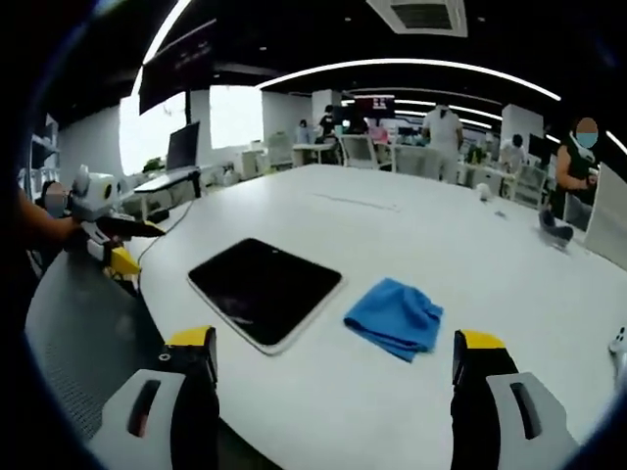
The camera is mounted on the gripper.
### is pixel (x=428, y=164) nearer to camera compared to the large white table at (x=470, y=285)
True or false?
False

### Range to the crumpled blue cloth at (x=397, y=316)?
0.224 m

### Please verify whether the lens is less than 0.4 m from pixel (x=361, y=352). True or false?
True

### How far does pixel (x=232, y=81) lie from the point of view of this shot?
4.043 m

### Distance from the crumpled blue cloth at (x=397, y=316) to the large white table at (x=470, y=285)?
0.162 m

